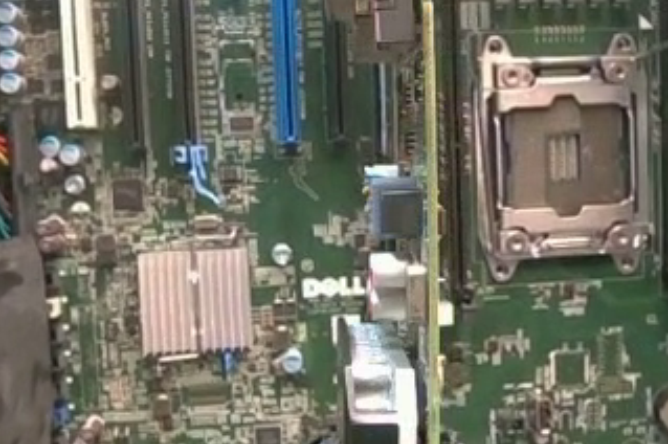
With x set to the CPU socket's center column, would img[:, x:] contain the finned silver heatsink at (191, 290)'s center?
no
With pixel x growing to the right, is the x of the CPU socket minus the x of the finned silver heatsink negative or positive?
positive
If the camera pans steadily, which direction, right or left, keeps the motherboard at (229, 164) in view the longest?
left
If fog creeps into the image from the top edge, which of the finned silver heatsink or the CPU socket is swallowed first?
the CPU socket
